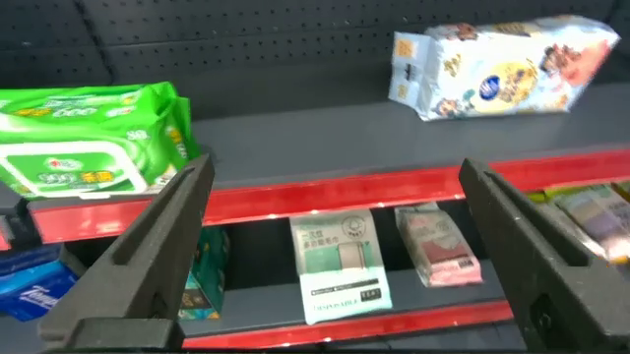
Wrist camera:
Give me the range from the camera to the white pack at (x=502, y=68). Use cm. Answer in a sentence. The white pack at (x=502, y=68) sits about 37.5cm away.
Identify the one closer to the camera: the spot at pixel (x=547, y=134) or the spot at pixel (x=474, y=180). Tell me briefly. the spot at pixel (x=474, y=180)
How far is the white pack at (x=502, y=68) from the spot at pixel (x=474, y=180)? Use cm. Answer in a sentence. My estimate is 32.9cm.
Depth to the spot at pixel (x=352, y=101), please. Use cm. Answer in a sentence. Its depth is about 47.3cm.
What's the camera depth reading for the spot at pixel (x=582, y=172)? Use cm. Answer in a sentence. It's 38.0cm away.
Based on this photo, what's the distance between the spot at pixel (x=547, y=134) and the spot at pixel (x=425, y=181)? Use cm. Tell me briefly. Close to 17.5cm.
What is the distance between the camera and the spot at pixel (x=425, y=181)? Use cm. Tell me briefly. 36.4cm, roughly.
